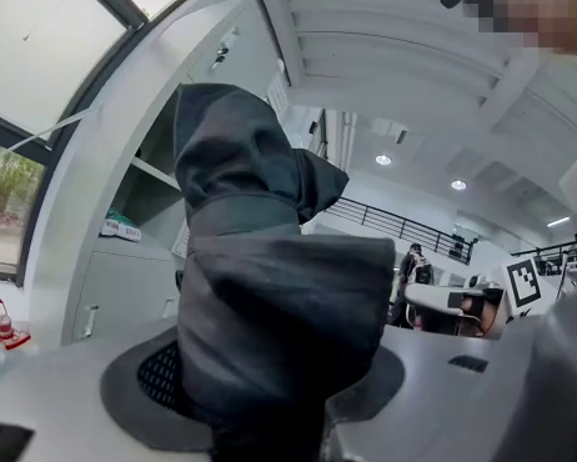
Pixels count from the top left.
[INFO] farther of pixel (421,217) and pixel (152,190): Pixel (421,217).
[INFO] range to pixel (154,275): 17.8 in.
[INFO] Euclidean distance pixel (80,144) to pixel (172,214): 17.3 in.
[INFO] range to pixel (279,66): 26.6 in.
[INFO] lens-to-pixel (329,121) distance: 174.6 in.
